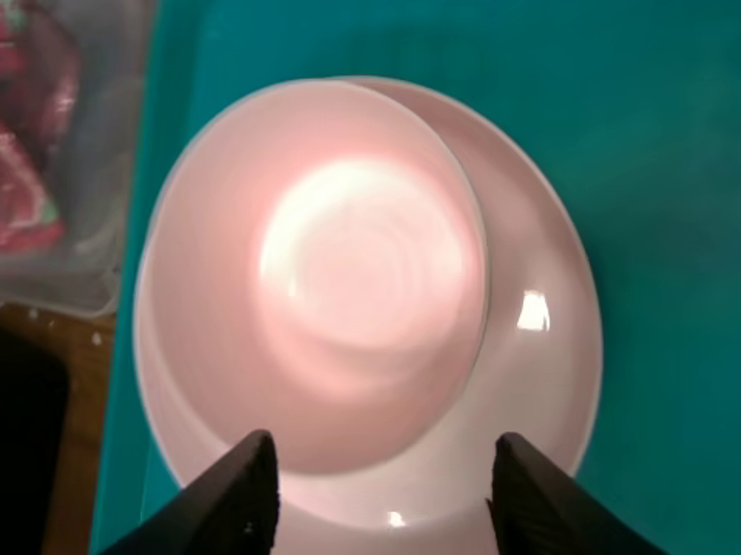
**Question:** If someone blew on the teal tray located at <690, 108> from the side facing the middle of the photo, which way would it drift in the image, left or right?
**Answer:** right

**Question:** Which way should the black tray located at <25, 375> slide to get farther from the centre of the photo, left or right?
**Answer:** left

